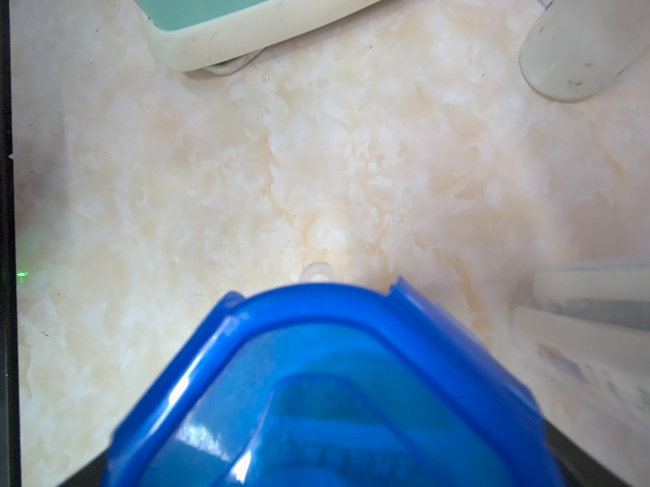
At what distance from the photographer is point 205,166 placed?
0.226 metres

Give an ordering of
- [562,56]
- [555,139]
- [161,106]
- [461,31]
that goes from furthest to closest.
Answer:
[161,106]
[461,31]
[555,139]
[562,56]

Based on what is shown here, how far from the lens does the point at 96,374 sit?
0.217 meters

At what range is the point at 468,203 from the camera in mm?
192

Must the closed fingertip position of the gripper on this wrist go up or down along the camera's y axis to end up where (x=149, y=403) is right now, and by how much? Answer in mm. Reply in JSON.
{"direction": "up", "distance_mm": 18}

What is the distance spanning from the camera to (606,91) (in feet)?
0.612

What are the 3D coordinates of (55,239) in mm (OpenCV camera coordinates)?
(-221, -3, 237)

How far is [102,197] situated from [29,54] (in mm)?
166

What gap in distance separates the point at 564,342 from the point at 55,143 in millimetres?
394

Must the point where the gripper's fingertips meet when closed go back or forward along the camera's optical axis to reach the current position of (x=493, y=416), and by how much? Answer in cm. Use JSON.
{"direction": "back", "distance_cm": 4.6}

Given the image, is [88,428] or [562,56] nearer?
[562,56]

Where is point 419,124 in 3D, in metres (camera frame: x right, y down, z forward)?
(0.073, -0.086, 0.204)

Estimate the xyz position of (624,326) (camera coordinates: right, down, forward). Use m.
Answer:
(0.116, 0.030, 0.100)

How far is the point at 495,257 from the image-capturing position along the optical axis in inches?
7.27

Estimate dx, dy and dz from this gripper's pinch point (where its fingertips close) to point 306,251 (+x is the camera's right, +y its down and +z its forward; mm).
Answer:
(-20, -43, 108)

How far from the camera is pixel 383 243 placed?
0.197 meters

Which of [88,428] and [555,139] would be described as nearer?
[555,139]

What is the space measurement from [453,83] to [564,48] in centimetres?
6.8

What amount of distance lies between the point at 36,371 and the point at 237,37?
284 millimetres

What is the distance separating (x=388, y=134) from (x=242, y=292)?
0.518 ft

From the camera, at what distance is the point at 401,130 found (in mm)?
206

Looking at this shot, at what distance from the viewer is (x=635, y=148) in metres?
0.179

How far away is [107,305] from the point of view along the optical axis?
0.223m

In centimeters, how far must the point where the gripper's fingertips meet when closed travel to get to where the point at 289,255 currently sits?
12.1

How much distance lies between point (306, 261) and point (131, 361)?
14.8 cm

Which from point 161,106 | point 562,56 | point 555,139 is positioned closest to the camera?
point 562,56

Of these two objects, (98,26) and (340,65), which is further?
(98,26)
